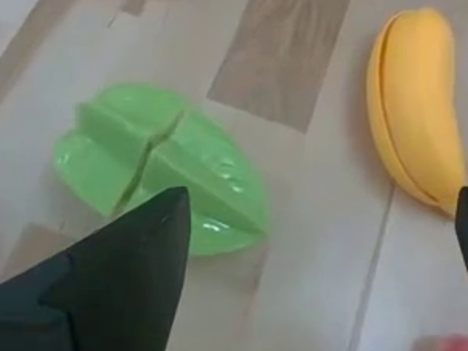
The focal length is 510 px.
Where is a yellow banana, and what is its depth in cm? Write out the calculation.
Pixel: (412, 60)
Endpoints: (405, 11), (421, 200)
Apparent size = sqrt((421 - 405)^2 + (200 - 11)^2) = 190 px
Physical size: about 8.3 cm
Distance = focal length * physical size / apparent size = 510 * 8.3 / 190 = 22.3 cm
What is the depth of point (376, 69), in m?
0.216
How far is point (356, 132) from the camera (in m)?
0.228
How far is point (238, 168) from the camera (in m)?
0.184
